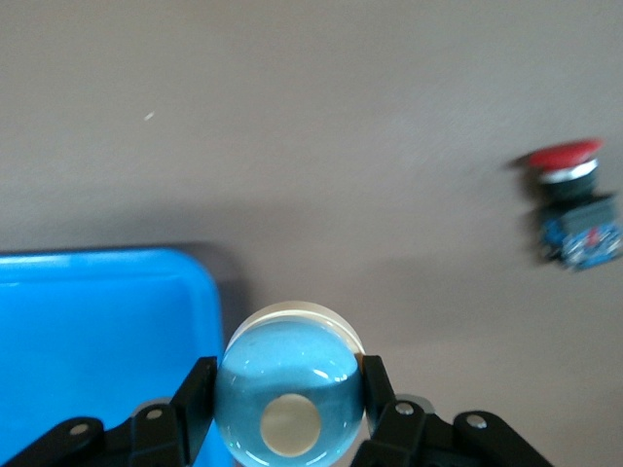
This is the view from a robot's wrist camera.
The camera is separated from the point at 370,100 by 25.4 cm.
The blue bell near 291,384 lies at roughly 13.0 cm from the camera.
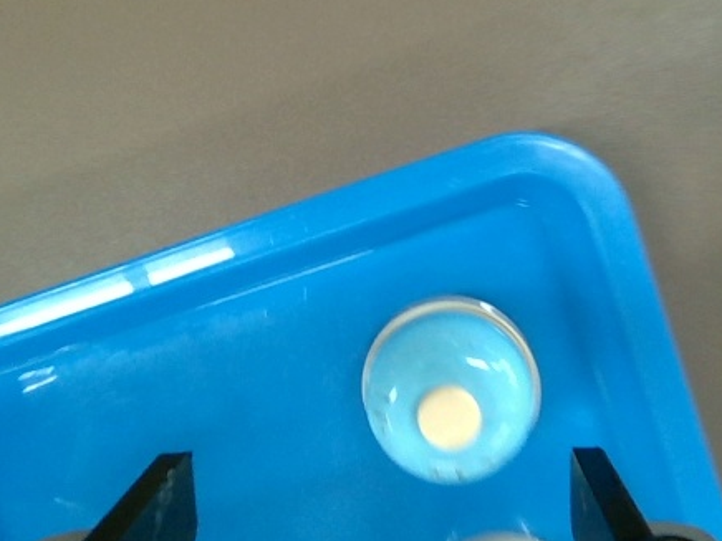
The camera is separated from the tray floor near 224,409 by 26.5 cm.
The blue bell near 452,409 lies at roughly 20.7 cm from the camera.
